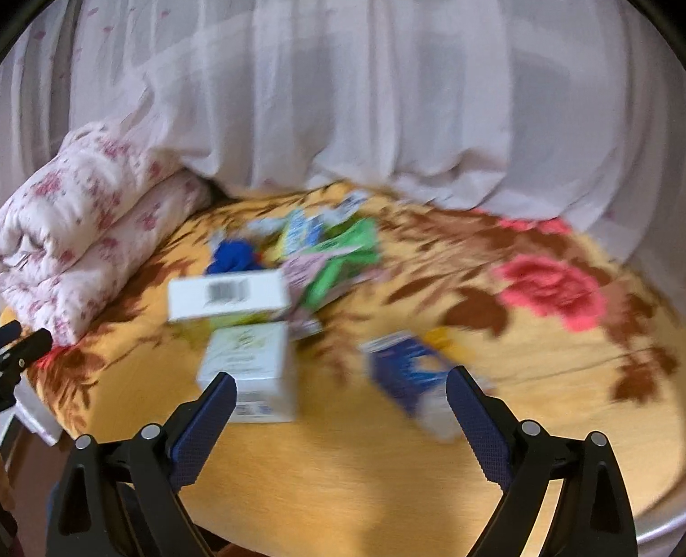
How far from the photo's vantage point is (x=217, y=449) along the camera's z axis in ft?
0.565

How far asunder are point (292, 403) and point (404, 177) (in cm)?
50.4

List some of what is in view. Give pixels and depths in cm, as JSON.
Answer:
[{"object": "white box", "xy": [249, 372], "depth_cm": 16.9}]

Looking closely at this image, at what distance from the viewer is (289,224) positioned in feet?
1.219

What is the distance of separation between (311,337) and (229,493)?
188 millimetres

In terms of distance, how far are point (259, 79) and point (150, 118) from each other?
25.0 cm

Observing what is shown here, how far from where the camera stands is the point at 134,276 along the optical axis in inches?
17.14

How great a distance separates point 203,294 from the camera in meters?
0.170

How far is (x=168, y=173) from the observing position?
512mm

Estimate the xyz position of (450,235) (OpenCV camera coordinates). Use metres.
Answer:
(0.191, -0.079, 0.465)

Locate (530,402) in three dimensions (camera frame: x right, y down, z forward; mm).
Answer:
(171, 108, 188)

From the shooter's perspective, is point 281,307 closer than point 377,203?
Yes

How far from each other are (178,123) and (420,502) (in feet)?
2.271

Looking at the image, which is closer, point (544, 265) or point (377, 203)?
point (544, 265)

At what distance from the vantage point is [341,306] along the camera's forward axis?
0.337 m

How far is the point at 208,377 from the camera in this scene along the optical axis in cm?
16.4

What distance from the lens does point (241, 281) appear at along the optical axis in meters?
0.185

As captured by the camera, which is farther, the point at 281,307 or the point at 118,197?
the point at 118,197
